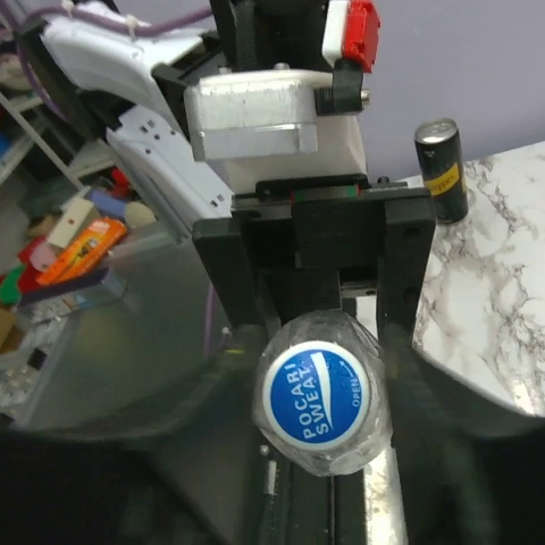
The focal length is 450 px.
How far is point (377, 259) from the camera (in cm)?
22.1
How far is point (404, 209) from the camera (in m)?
0.19
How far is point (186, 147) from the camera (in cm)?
47.9
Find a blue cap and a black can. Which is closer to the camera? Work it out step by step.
Blue cap: pixel (317, 383), depth: about 11.8 cm
Black can: pixel (438, 144), depth: about 54.4 cm
Depths: 11.8 < 54.4
Answer: blue cap
